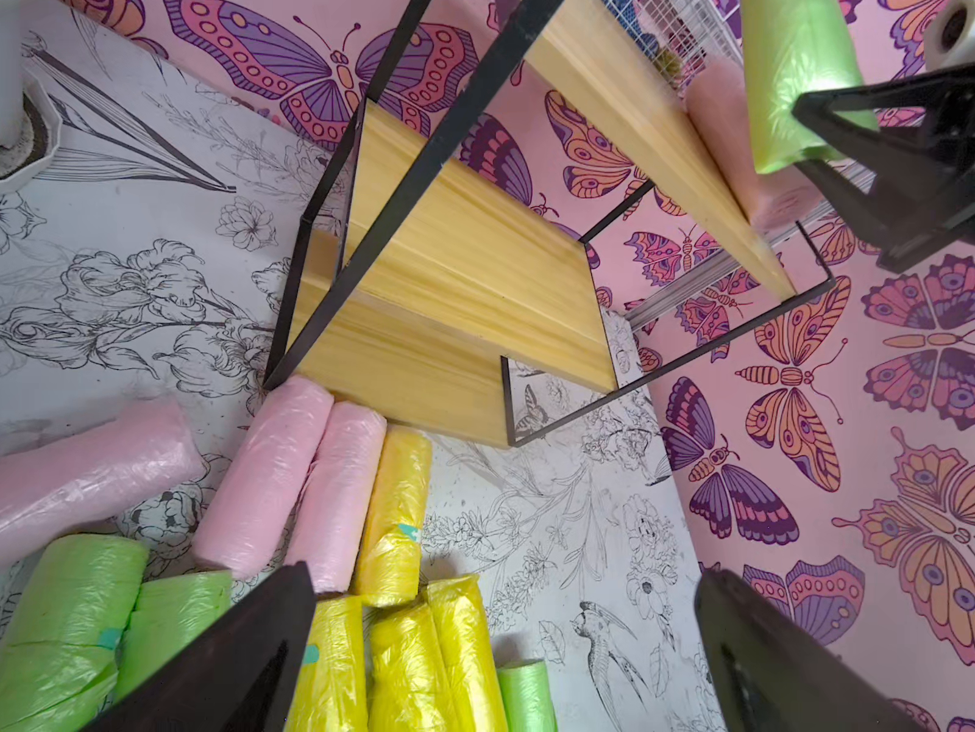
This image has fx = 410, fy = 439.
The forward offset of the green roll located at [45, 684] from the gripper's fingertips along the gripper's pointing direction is 0.048 m.
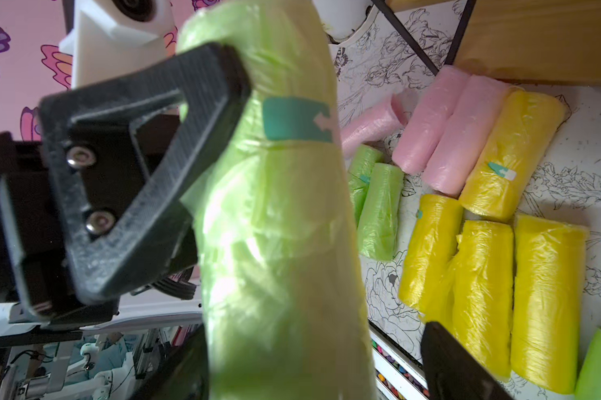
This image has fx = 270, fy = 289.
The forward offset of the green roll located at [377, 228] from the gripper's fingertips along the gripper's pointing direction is 0.266 m.
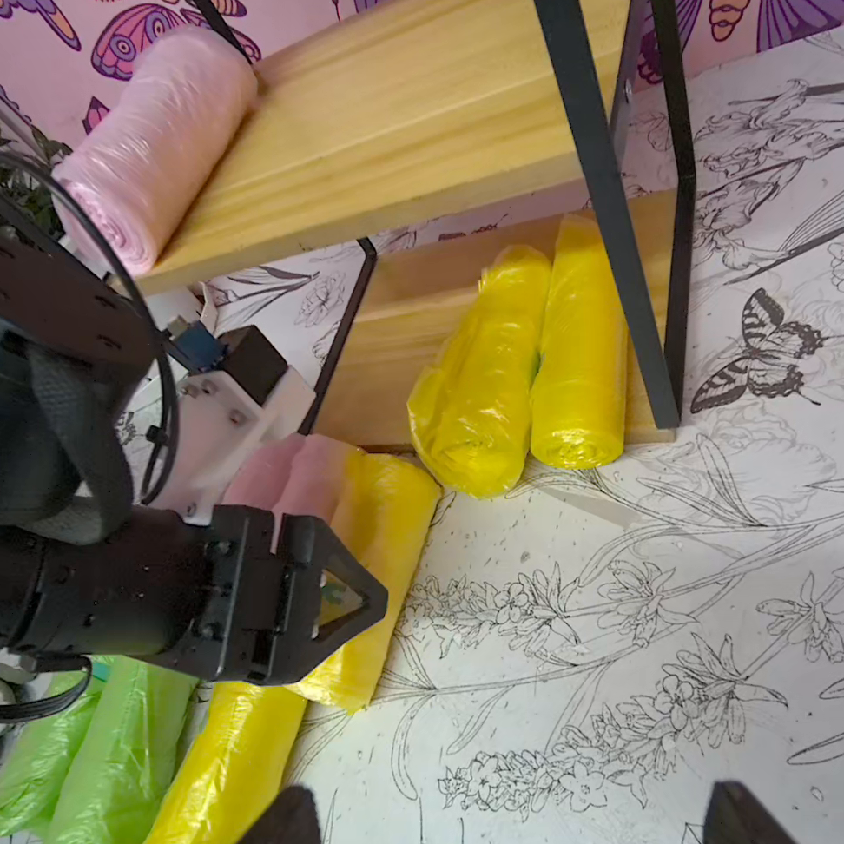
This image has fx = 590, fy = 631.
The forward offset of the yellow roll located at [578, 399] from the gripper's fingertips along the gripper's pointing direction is 0.239 m.
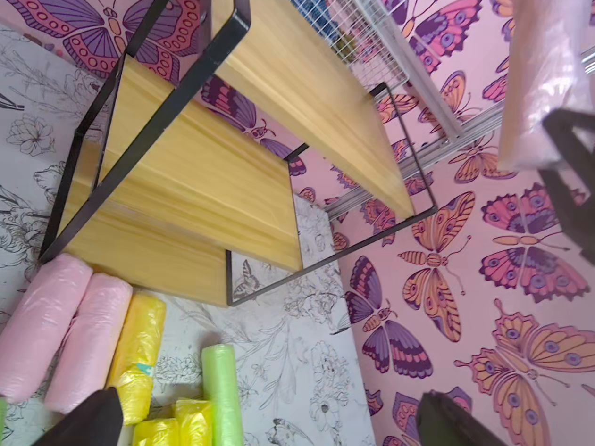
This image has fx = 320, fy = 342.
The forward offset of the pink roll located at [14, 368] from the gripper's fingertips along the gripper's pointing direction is 0.151 m.
